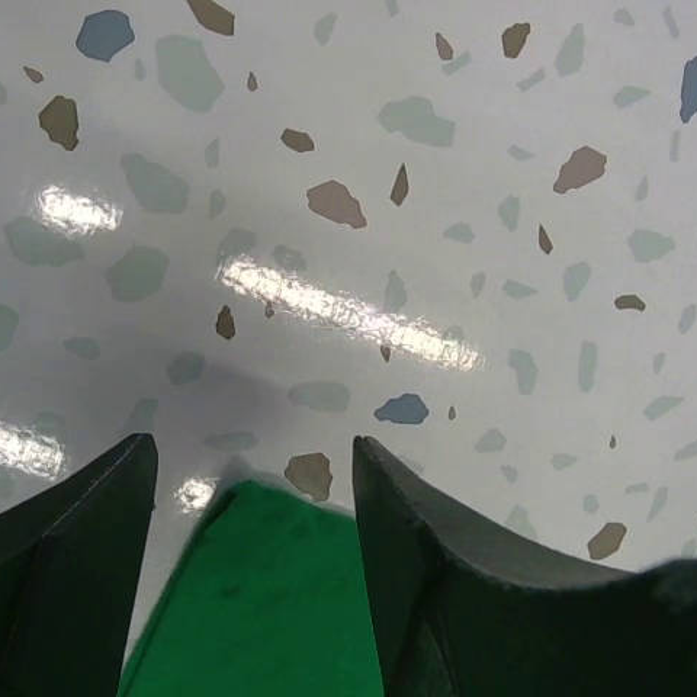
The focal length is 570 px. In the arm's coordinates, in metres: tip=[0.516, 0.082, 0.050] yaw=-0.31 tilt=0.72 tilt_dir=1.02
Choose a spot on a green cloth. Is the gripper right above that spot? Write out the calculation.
Green cloth: pixel (260, 616)
Spot straight below the gripper: (235, 415)
Offset right in the image ≈ 0.008 m
Offset up in the image ≈ -0.071 m
Image right, in the arm's axes = (cos(yaw), sin(yaw)) = (cos(-0.31), sin(-0.31)) = (0.952, -0.305)
Image up, in the arm's axes = (-sin(yaw), cos(yaw)) = (0.305, 0.952)
Move = offset right × image right + offset up × image up = 0.008 × (0.952, -0.305) + (-0.071) × (0.305, 0.952) = (-0.014, -0.070) m
New position = tip + move = (0.516, 0.082) + (-0.014, -0.070) = (0.502, 0.012) m
Length of the move = √((-0.014)² + (-0.070)²) = 0.071 m
Lined up (within 0.02 m)? 0.071 ≥ 0.02, so no
